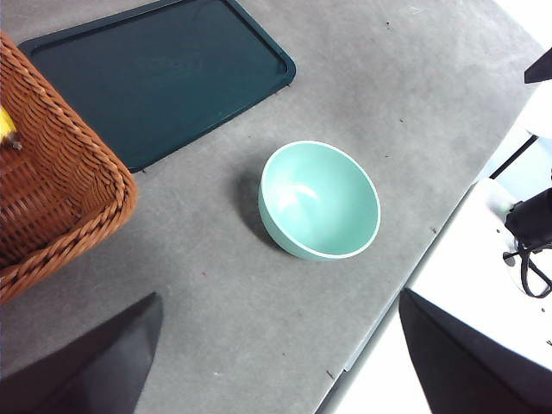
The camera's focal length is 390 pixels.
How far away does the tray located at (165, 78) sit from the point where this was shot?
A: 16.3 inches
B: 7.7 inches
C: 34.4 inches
A: 16.3 inches
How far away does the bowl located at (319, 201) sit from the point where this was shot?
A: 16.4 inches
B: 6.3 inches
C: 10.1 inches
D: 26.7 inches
A: 16.4 inches
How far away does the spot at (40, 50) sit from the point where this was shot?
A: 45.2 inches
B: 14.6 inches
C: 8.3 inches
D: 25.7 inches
B: 14.6 inches
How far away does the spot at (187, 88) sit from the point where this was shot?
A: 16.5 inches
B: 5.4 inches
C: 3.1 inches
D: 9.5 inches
A: 16.5 inches
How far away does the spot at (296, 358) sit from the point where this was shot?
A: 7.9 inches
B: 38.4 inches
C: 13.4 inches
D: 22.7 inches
C: 13.4 inches
